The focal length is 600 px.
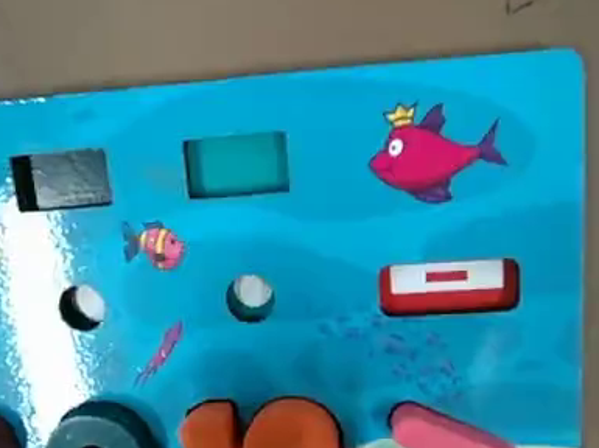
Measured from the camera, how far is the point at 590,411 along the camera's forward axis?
14.8cm

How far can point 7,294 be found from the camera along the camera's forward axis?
15.8 cm

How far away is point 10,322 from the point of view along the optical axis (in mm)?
159

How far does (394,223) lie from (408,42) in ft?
0.137

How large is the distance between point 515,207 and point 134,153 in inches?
3.65

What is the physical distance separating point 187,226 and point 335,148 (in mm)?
41

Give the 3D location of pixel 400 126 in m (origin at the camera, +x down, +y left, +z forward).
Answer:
(-0.022, -0.024, 0.143)

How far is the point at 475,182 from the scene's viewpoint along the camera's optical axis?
14.3cm

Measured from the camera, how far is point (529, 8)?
0.140 m

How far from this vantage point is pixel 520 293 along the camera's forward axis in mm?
145

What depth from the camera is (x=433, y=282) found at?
0.483 feet

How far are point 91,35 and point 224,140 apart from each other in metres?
0.042

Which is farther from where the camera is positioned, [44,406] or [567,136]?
[44,406]

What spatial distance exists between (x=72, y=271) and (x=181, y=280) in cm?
2.9

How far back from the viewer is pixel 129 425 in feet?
0.506

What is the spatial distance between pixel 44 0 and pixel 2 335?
0.086 metres

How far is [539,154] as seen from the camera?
0.140 meters

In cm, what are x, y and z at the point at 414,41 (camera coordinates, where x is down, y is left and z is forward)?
(-4.2, -2.7, 14.3)

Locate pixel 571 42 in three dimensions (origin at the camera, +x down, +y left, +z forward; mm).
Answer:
(-41, -62, 139)
